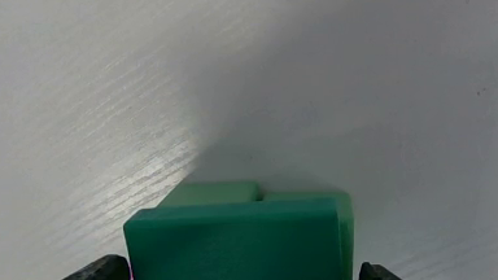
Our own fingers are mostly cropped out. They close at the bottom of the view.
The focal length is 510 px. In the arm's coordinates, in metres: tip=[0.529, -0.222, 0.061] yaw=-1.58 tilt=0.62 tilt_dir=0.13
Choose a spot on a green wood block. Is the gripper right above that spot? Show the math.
Green wood block: pixel (196, 193)
Going straight down, the gripper lands at: (240, 271)
Gap right in the image ≈ -0.019 m
Gap up in the image ≈ 0.016 m
Image right, in the arm's axes = (cos(yaw), sin(yaw)) = (cos(-1.58), sin(-1.58)) = (-0.009, -1.000)
Image up, in the arm's axes = (-sin(yaw), cos(yaw)) = (1.000, -0.009)
Move = gap right × image right + gap up × image up = -0.019 × (-0.009, -1.000) + 0.016 × (1.000, -0.009) = (0.016, 0.019) m
Goal = tip + move = (0.529, -0.222) + (0.016, 0.019) = (0.545, -0.203) m
Length of the move = √(0.016² + 0.019²) = 0.025 m
Lined up (within 0.02 m)? 0.025 ≥ 0.02, so no
